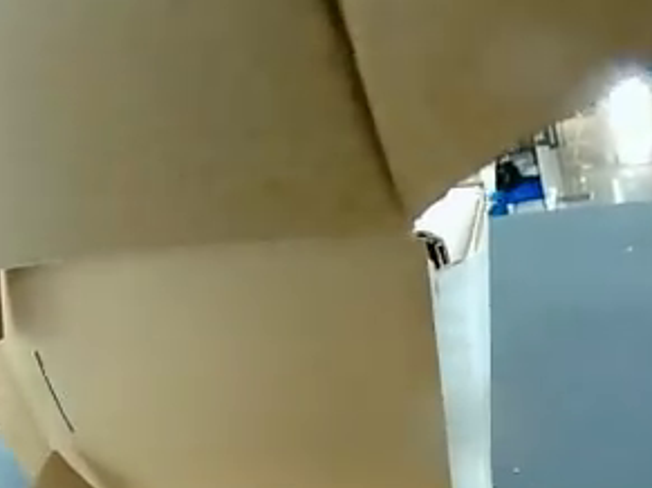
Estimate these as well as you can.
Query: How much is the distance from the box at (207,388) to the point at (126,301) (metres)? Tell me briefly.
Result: I get 0.035m.
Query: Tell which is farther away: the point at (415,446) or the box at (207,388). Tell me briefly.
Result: The box at (207,388) is the more distant one.
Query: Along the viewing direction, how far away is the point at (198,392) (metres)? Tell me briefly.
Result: The camera is 0.133m from the point at (198,392).
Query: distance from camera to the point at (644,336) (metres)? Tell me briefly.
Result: I'd estimate 0.218m.
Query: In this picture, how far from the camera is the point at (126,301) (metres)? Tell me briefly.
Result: About 0.129m from the camera.
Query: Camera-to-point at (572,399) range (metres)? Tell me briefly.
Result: The camera is 0.200m from the point at (572,399).
